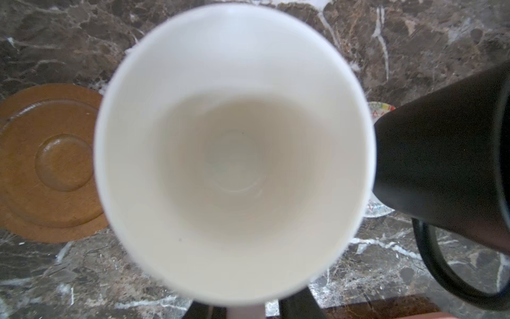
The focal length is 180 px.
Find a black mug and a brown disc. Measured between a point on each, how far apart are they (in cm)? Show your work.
Black mug: pixel (443, 137), depth ≈ 8.1 cm
Brown disc: pixel (50, 205), depth ≈ 13.3 cm
Offset in the image plane ≈ 24.0 cm
Depth offset = 13.3 - 8.1 = 5.2 cm
Total distance = √(offset in the image plane² + depth offset²) = √(24.0² + 5.2²) = 24.6 cm
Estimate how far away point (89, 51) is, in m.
0.146
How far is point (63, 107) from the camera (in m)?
0.133
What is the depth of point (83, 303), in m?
0.142
